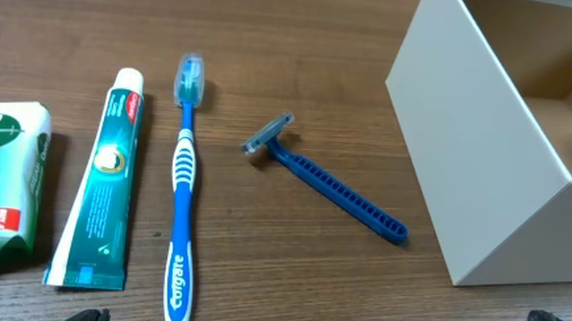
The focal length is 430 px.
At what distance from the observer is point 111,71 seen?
31.2 cm

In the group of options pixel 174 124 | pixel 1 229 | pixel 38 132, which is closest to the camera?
pixel 1 229

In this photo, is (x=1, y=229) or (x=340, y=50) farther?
(x=340, y=50)

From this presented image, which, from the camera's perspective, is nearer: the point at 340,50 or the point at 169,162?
the point at 169,162

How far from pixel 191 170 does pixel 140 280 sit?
0.068 meters

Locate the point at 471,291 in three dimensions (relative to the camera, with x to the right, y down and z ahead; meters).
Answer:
(0.109, 0.077, 0.240)

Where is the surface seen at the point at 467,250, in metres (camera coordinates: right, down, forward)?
(0.101, 0.050, 0.229)

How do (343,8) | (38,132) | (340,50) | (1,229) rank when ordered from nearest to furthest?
(1,229) < (38,132) < (340,50) < (343,8)

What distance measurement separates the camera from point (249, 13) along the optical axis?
389mm

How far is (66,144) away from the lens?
265 mm

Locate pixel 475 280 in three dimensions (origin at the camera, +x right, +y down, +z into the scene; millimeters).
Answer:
(110, 70, 237)

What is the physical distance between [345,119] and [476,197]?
0.404 feet

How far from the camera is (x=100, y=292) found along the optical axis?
211 mm

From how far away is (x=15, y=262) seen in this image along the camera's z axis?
21.4 cm

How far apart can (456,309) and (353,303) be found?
60 mm

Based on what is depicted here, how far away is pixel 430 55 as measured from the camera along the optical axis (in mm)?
280

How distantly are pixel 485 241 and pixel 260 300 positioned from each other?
0.121 meters

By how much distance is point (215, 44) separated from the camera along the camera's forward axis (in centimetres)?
35.3

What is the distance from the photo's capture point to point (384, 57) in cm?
38.0

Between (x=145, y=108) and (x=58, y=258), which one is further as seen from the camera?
(x=145, y=108)

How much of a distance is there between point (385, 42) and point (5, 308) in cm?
34.4

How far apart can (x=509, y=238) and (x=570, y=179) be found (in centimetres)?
4.6

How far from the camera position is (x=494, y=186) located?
0.208m
